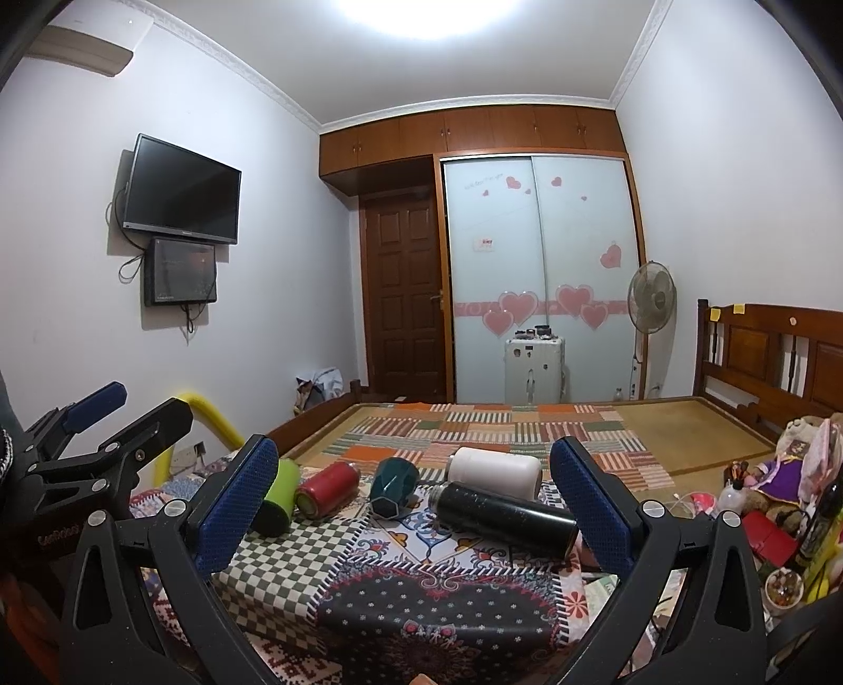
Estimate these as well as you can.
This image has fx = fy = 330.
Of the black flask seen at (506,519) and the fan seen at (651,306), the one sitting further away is the fan.
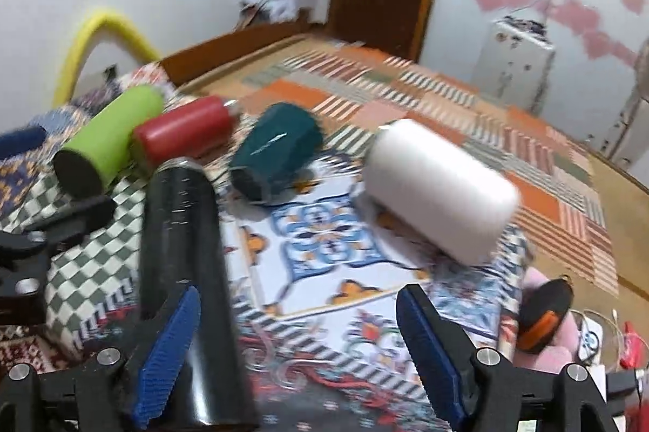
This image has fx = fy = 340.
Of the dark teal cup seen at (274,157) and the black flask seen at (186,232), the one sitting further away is the dark teal cup.
